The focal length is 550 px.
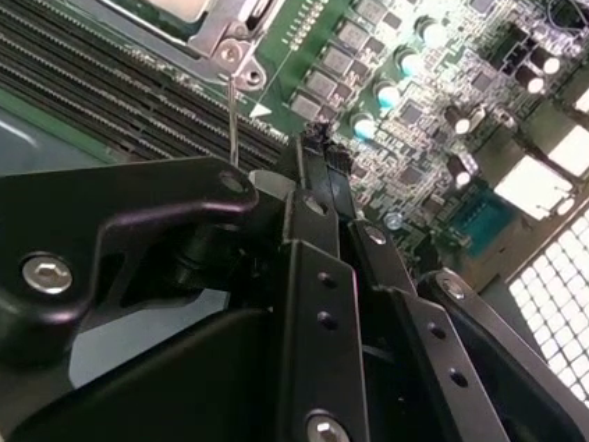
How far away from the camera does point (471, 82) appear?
0.206 meters

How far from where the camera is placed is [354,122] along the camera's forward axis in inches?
8.20

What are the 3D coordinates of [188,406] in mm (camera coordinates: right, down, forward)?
(-13, 23, 69)

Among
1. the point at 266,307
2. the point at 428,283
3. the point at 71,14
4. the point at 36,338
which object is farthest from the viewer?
the point at 71,14

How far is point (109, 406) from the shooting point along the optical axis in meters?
0.064

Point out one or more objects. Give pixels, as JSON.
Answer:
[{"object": "thin wire locking lever", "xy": [233, 119]}]

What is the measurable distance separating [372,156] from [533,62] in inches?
2.64

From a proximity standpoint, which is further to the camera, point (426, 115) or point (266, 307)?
point (426, 115)

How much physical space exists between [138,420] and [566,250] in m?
0.169

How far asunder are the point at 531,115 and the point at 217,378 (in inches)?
7.05

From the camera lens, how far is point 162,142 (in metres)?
0.217

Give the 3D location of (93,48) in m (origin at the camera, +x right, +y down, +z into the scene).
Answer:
(-0.074, -0.064, 0.197)

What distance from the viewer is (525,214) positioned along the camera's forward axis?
21.6 centimetres

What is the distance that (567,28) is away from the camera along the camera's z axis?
182mm

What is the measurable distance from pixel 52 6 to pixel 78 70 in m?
0.024

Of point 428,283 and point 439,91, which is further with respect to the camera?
point 439,91

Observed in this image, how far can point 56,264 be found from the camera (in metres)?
0.072

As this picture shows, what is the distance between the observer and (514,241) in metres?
0.214
